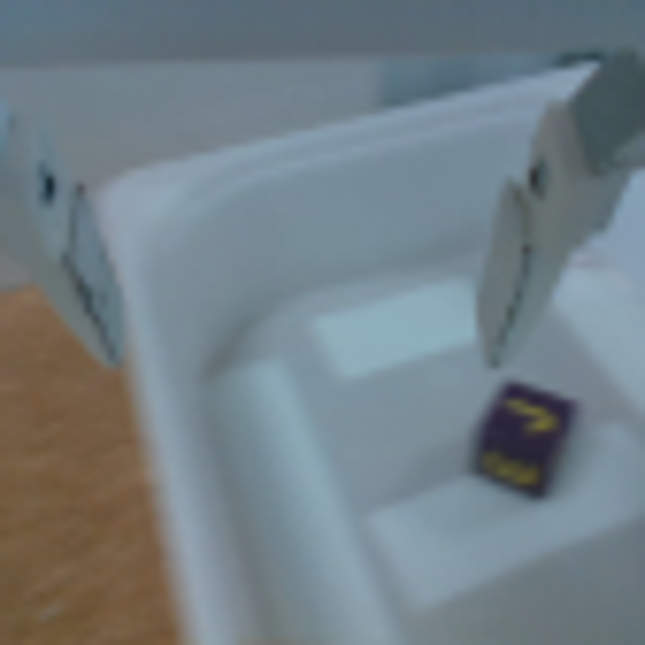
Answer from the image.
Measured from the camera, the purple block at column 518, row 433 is 13.7 in away.
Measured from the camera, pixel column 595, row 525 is 14.0 in away.
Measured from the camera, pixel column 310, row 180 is 16.3 in away.
